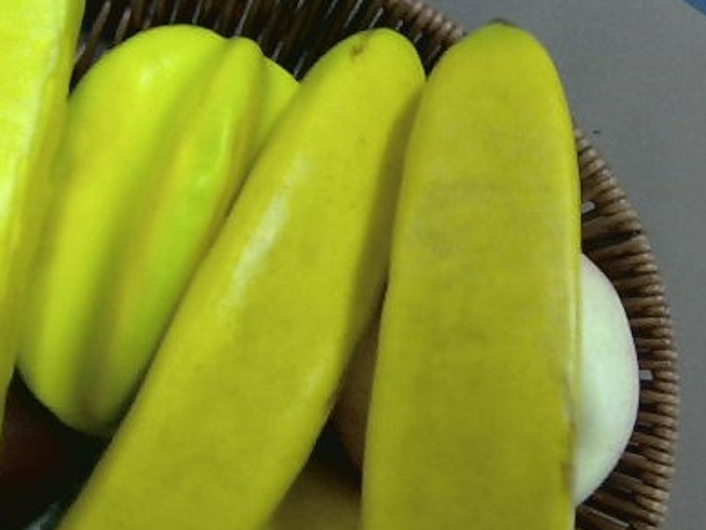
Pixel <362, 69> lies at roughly 19 cm from the camera.
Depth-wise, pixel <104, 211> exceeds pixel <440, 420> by 4 cm.
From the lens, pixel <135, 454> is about 16 cm away.
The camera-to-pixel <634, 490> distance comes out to 24 cm.
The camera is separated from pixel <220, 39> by 20 cm.
